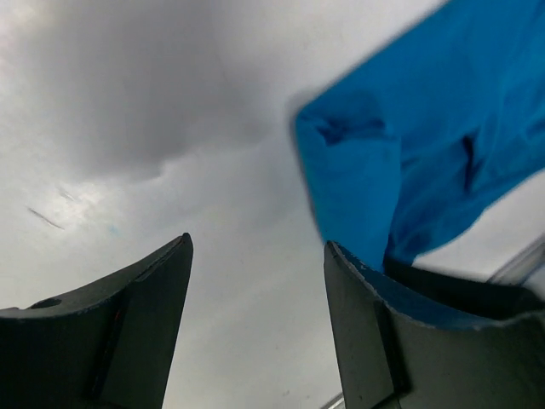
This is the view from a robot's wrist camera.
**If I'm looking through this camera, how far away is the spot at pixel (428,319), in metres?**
Estimated at 0.066 metres.

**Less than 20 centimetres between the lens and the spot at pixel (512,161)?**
nope

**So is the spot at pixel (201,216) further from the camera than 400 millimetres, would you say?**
nope

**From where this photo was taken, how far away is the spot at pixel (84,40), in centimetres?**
It's roughly 13.8 centimetres from the lens.

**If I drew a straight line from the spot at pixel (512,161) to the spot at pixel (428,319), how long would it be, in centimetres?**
Straight line: 31.2 centimetres.

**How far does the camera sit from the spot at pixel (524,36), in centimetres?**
Its depth is about 23.3 centimetres.

